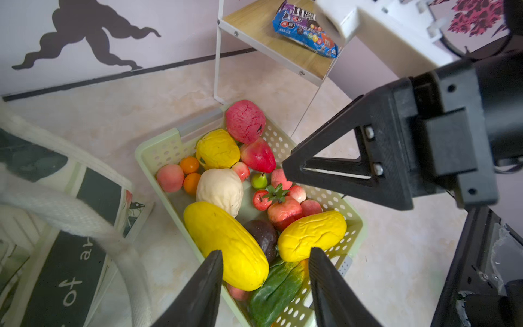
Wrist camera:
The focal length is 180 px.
Compared with the long yellow fruit at pixel (318, 230), the jaws are further to the left in the image.
Since the long yellow fruit at pixel (318, 230) won't move, the pale-green basket at pixel (167, 148) must go to the right in the image to meet it.
With respect to the long yellow fruit at pixel (318, 230), the small glossy pink-red round fruit at pixel (169, 175) is positioned to the left in the frame.
The vertical direction in the picture that takes the pale-green basket at pixel (167, 148) to the long yellow fruit at pixel (318, 230) is down.
the location of the long yellow fruit at pixel (318, 230) relative to the green fruit at pixel (258, 178), in camera left/right, up/down, forward/back: 8.6 centimeters to the right, 5.9 centimeters down and 7.8 centimeters back
